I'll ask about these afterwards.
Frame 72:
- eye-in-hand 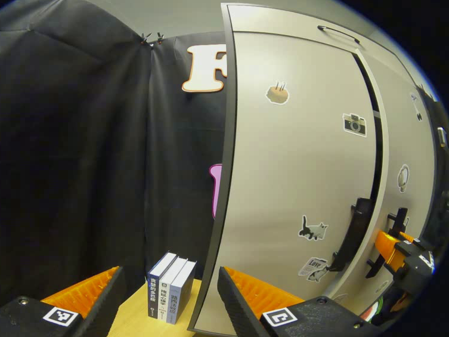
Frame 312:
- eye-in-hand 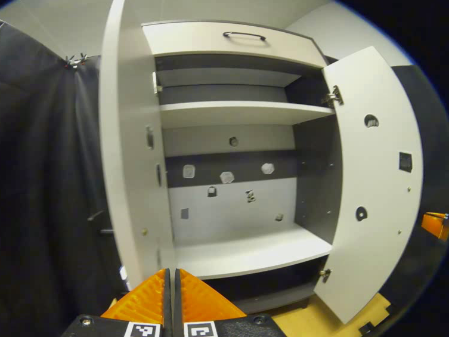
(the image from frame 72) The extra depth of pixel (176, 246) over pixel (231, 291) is 72.5 cm.
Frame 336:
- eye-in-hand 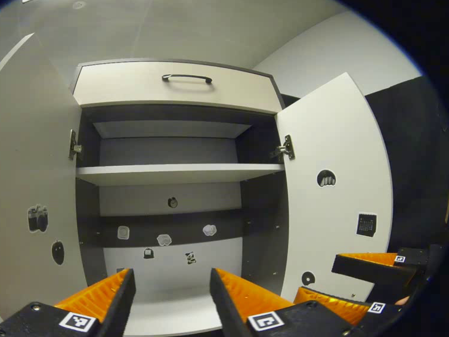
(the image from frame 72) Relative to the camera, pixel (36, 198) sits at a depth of 30.3 cm.
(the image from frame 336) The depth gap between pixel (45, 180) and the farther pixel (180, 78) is 19.8 cm.
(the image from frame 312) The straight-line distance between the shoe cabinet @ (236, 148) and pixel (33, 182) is 66.3 cm.
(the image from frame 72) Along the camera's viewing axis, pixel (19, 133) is 24.7 cm out.
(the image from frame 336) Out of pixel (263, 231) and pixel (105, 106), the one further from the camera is pixel (263, 231).
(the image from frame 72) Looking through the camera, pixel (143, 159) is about 79.5 cm away.
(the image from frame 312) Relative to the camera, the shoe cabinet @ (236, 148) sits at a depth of 52.8 cm.
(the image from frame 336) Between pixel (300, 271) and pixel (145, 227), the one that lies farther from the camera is pixel (145, 227).
